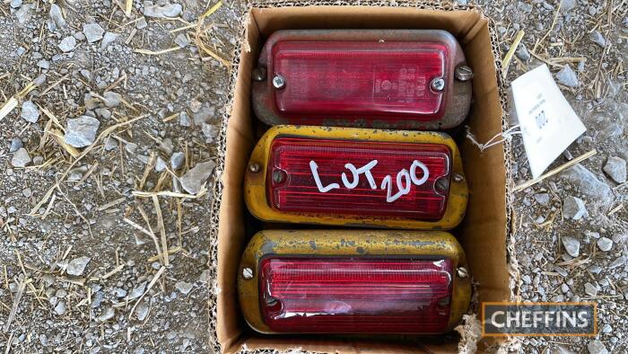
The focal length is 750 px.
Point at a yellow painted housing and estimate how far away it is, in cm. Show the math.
Location: (347, 250)
Edges: (239, 264), (464, 255)
Size in the image = sqrt((464 - 239)^2 + (264 - 255)^2) = 225 px
True size: about 15.5 cm
Depth = focal length * true size / size in the image = 750 * 15.5 / 225 = 51.7 cm
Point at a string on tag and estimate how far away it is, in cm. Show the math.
Location: (493, 138)
Edges: (469, 140), (520, 132)
Size in the image = sqrt((520 - 469)^2 + (140 - 132)^2) = 52 px
True size: about 3.5 cm
Depth = focal length * true size / size in the image = 750 * 3.5 / 52 = 50.5 cm
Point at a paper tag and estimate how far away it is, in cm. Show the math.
Location: (544, 119)
Edges: (535, 68), (552, 162)
Size in the image = sqrt((552 - 535)^2 + (162 - 68)^2) = 96 px
True size: about 7.4 cm
Depth = focal length * true size / size in the image = 750 * 7.4 / 96 = 57.8 cm
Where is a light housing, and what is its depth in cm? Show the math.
Location: (353, 282)
Edges: (238, 282), (469, 282)
Size in the image = 469 - 238 = 231 px
True size: about 15.5 cm
Depth = focal length * true size / size in the image = 750 * 15.5 / 231 = 50.3 cm
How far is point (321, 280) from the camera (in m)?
0.499
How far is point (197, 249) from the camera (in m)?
0.640
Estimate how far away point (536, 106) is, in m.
0.583
